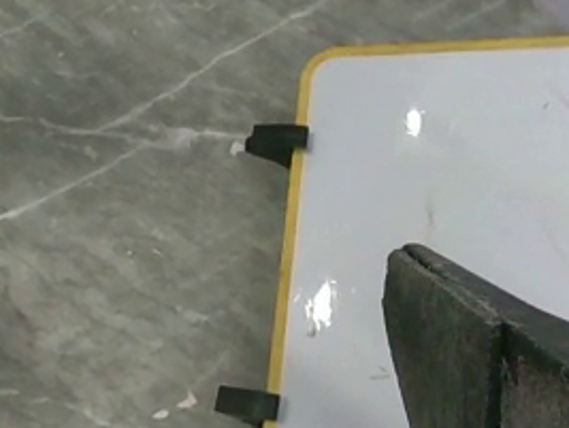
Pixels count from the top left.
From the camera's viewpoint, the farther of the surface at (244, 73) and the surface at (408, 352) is the surface at (244, 73).
